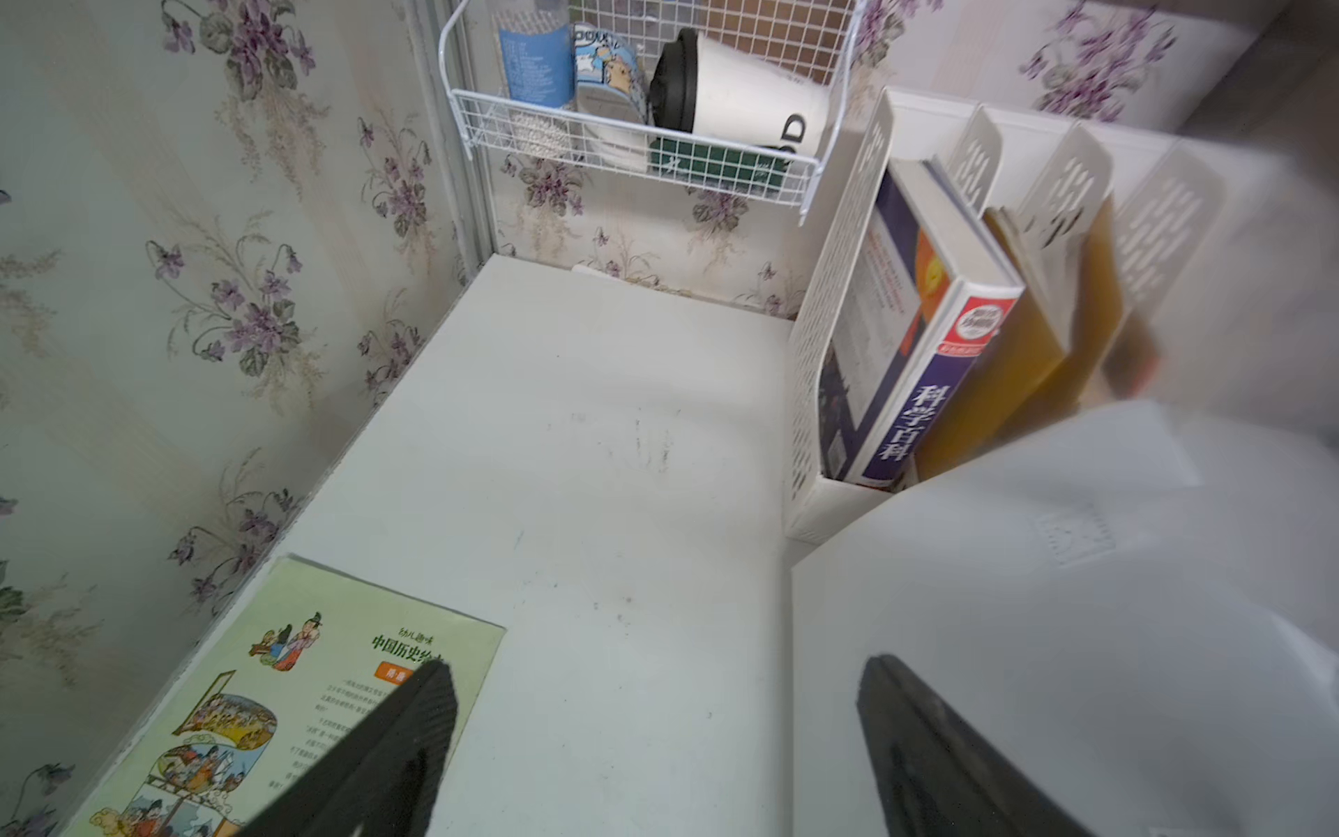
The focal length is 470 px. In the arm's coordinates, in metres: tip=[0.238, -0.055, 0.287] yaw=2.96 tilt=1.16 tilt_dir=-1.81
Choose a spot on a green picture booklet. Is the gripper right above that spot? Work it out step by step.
Green picture booklet: at (303, 688)
Spot straight below the gripper: (606, 780)
Gap right in the picture ~ -0.212 m
Gap up in the picture ~ 0.047 m
Picture right, in the arm's axes = (cos(yaw), sin(yaw)) = (cos(2.96), sin(2.96)) = (-0.984, 0.181)
Picture up, in the arm's axes = (-sin(yaw), cos(yaw)) = (-0.181, -0.984)
Move = gap right * picture right + gap up * picture up = -0.212 * (-0.984, 0.181) + 0.047 * (-0.181, -0.984) = (0.200, -0.085) m
Goal = tip + move = (0.238, -0.055) + (0.200, -0.085) = (0.438, -0.140) m
Distance to move = sqrt(0.200**2 + (-0.085)**2) = 0.217 m
Lined up (within 0.02 m)? 0.217 >= 0.02, so no
